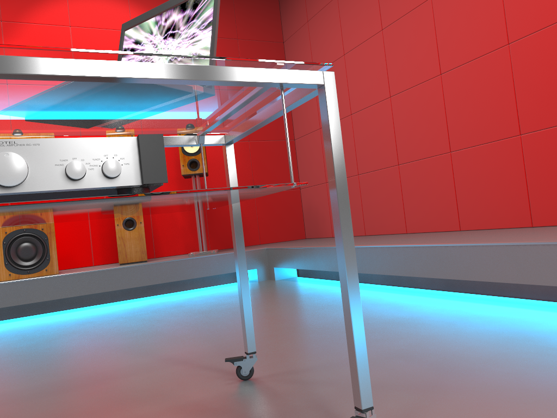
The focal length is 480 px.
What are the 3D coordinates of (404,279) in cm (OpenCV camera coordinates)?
(69, 39, 264)

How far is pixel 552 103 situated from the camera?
95.7 inches

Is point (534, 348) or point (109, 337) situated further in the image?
point (109, 337)

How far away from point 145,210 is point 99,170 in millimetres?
330

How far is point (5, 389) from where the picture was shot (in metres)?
1.50

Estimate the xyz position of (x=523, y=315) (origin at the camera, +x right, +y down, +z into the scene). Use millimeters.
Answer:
(863, 375, 1703)

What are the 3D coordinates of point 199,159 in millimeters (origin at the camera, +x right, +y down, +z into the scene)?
(-627, -394, 3820)

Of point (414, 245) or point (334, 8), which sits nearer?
point (414, 245)

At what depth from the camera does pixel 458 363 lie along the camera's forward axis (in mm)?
1264

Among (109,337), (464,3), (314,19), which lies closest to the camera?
(109,337)

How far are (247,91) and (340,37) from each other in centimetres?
331

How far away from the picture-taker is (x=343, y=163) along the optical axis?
34.0 inches

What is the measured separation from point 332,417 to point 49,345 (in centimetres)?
159

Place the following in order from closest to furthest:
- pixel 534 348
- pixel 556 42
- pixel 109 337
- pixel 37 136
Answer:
pixel 534 348 → pixel 109 337 → pixel 556 42 → pixel 37 136

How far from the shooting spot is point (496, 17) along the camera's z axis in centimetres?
267

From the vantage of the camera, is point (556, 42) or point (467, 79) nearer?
point (556, 42)

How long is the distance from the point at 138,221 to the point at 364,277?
5.67 ft

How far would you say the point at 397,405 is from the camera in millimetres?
1031

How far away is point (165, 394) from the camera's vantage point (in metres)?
1.27

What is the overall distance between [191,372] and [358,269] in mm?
1417

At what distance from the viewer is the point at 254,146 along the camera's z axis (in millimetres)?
4662

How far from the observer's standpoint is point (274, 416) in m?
1.05

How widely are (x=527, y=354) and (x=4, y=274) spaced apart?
3065mm
